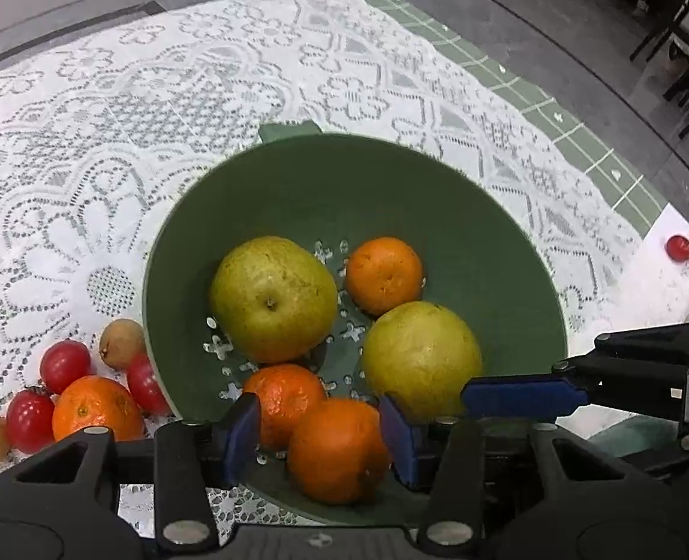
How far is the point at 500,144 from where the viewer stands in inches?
16.16

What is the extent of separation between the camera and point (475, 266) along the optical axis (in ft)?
0.844

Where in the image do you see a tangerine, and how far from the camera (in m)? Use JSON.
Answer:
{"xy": [338, 449], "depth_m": 0.158}

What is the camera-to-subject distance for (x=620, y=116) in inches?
61.24

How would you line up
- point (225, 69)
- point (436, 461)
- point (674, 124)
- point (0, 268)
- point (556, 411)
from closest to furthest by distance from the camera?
point (436, 461) → point (556, 411) → point (0, 268) → point (225, 69) → point (674, 124)

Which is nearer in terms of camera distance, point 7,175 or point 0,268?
point 0,268

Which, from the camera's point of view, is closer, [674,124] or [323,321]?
[323,321]

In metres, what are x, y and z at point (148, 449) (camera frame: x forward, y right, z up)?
(0.092, -0.045, -0.039)

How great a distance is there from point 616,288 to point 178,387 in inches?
14.23

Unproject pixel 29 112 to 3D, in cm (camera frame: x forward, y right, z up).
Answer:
(30.3, -27.5, 15.2)

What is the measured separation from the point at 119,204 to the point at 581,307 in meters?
0.358

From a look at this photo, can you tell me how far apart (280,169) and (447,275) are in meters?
0.119

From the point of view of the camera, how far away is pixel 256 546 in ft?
0.178

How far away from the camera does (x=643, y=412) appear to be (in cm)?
13.4

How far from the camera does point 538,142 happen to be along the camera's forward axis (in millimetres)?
436

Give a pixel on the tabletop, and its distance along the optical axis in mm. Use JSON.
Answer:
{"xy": [18, 195], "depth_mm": 260}

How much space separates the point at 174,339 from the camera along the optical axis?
0.183 metres

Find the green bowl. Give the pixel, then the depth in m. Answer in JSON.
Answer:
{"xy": [317, 184], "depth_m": 0.252}

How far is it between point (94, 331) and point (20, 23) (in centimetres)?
153.5

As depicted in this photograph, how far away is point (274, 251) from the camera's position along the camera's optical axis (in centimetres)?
20.3
